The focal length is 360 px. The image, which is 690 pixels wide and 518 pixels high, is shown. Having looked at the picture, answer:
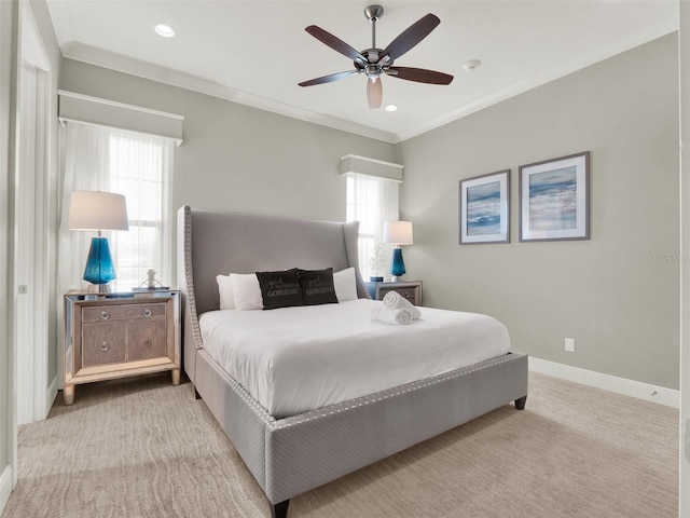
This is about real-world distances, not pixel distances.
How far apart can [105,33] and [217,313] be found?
7.83 feet

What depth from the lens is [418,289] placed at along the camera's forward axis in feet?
14.9

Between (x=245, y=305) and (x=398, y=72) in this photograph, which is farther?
(x=245, y=305)

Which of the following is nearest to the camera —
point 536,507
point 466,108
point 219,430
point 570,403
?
point 536,507

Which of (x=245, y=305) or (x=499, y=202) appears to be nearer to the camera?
(x=245, y=305)

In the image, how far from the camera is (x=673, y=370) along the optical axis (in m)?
2.72

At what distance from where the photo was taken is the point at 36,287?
8.11ft

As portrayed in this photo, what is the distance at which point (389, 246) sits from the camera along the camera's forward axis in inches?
202

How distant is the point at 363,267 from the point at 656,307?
3.04 meters

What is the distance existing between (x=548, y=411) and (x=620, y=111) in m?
2.47

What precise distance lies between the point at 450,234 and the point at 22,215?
397 centimetres

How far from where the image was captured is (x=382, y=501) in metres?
1.68

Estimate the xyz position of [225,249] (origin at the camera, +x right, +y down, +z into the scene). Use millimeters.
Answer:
(-1163, -89, 3549)

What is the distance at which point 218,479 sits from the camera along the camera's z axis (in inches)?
72.2

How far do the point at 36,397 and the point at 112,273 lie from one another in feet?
3.23

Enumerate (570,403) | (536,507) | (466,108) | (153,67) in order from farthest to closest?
(466,108) → (153,67) → (570,403) → (536,507)

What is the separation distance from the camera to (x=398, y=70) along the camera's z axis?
8.34 ft

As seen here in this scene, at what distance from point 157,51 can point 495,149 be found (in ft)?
11.1

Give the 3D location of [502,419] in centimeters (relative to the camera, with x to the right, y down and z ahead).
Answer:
(109, 110, 250)

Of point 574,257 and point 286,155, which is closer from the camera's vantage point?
point 574,257

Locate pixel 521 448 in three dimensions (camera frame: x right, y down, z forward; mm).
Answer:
(1027, 1103, 2119)

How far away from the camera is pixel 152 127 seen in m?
3.33

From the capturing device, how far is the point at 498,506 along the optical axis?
64.7 inches
